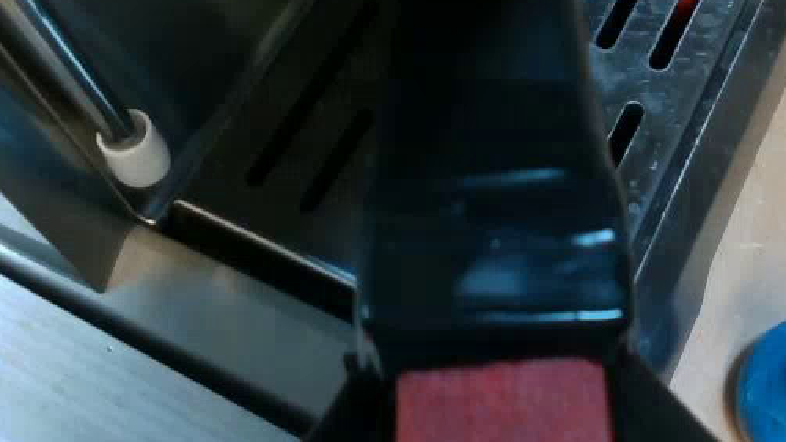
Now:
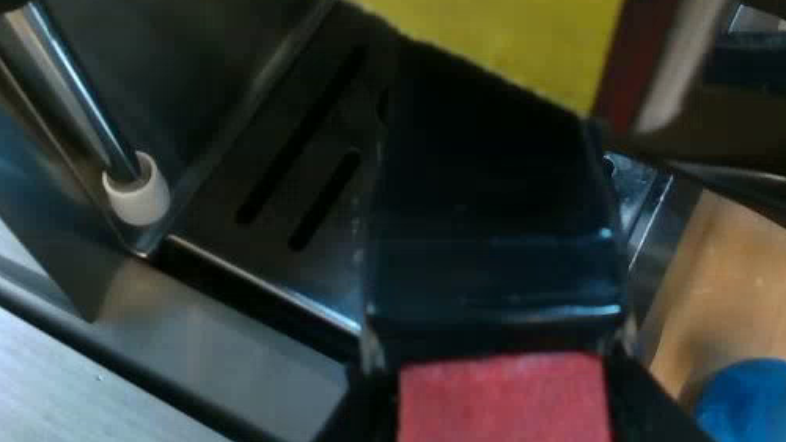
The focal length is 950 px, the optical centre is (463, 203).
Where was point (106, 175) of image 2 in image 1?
[98, 134]
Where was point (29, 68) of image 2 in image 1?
out of view
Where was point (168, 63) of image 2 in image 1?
[161, 17]
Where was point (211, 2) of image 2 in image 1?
out of view
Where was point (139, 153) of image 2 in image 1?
[131, 109]
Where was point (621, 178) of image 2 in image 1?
[653, 123]
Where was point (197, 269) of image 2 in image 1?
[207, 235]
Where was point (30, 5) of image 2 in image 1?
out of view
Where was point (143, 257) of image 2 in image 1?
[152, 224]
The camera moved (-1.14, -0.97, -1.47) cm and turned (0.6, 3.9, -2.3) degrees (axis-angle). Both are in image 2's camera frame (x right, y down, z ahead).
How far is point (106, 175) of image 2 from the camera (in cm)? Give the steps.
In image 1: (98, 134)
Lens distortion: small
Without the rotation = (98, 134) rotated by (-0.6, -3.9, 2.3) degrees = (25, 126)
Shift in x = 25 - 106 = -81 px
Pixels from centre = 25 - 463 = -438 px
Depth = (focal length * move right - pixels from centre * move ahead) / shift = (950 * (-1.14) - (-438) * (-1.47)) / (-81) = (-1083 - 643.86) / (-81) = -1726.86 / (-81) = 21.3 cm
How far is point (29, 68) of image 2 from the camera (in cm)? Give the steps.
In image 1: out of view, so can't triangulate
Estimated depth: about 17.5 cm
